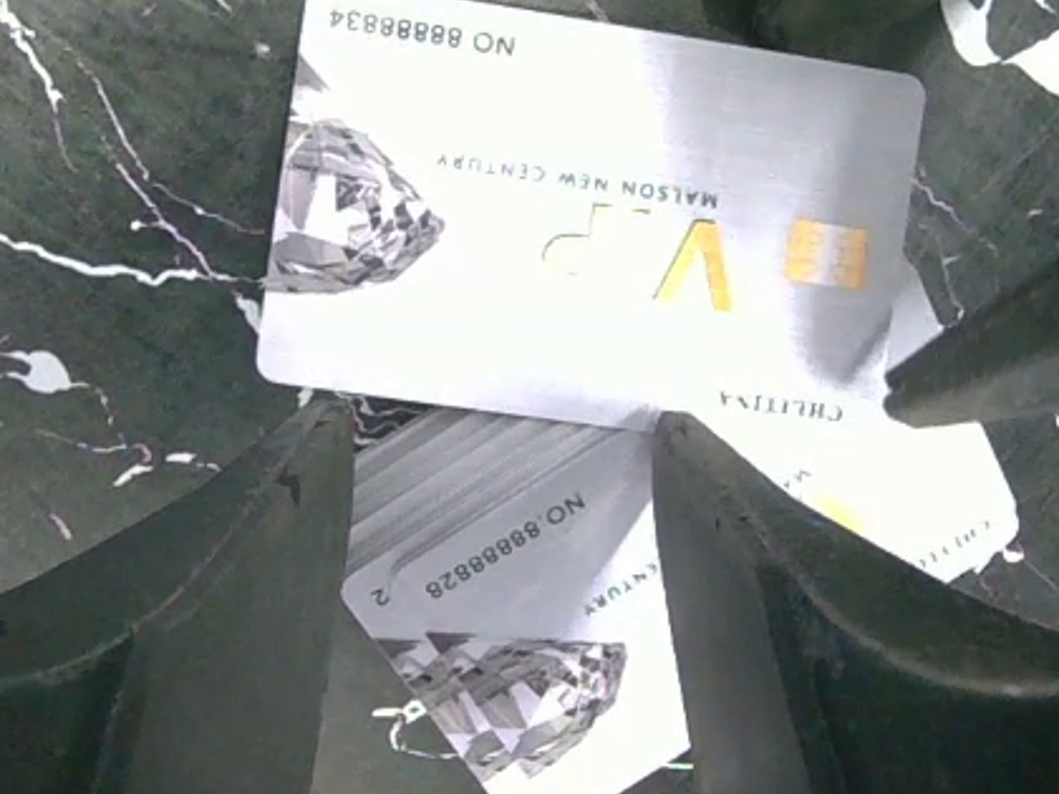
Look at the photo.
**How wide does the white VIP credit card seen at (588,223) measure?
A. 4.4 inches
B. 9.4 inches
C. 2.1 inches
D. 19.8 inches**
C.

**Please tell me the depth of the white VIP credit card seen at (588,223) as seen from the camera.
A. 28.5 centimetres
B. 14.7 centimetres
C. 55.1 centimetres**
B.

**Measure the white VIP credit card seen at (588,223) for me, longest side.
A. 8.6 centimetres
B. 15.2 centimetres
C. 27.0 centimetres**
A.

